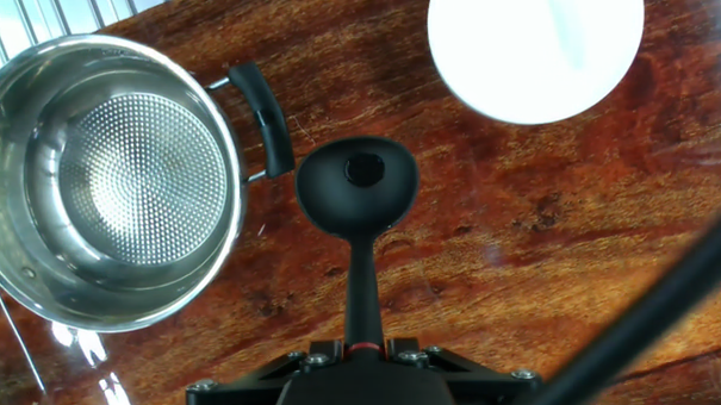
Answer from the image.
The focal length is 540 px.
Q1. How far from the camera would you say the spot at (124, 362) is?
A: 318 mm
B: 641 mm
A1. B

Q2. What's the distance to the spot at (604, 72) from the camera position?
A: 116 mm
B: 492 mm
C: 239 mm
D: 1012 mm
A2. B

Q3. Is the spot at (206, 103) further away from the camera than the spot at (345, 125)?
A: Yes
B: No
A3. B

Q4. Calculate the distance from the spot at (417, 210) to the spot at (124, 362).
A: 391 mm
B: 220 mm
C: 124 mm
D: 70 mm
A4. A

